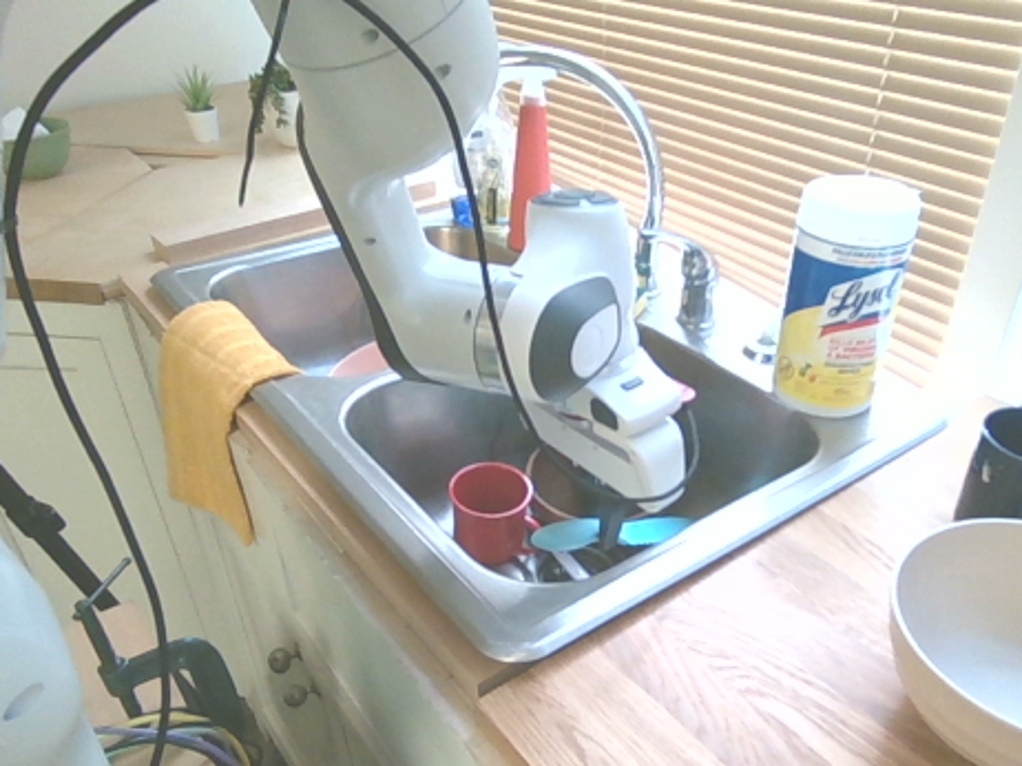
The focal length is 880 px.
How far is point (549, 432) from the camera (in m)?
0.833
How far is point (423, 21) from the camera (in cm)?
41.5
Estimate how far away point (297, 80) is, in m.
0.440
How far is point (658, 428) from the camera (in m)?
0.711
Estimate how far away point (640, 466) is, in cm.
73.0
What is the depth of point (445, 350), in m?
0.634
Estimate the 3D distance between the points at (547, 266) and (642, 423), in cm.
15.0
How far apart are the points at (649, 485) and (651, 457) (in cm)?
3.5
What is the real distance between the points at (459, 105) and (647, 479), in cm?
36.4
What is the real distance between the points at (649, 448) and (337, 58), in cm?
37.9
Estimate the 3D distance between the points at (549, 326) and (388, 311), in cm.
12.8
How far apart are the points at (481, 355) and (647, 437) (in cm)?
16.1
